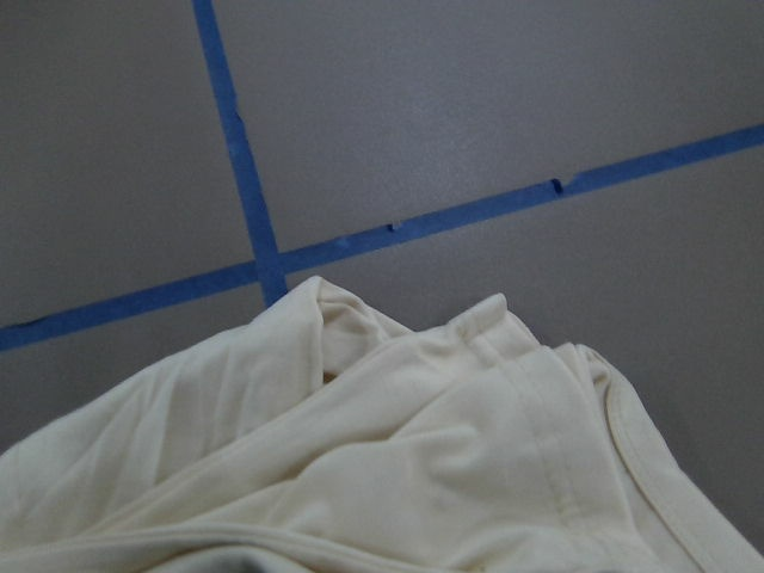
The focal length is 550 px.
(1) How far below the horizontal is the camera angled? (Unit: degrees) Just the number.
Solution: 66
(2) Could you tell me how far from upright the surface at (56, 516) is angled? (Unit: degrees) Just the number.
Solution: 82
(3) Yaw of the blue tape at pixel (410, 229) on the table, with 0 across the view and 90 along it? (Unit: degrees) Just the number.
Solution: 17
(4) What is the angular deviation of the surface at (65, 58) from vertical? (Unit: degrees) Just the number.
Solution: 90
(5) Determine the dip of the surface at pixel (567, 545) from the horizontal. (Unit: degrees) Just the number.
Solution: 20
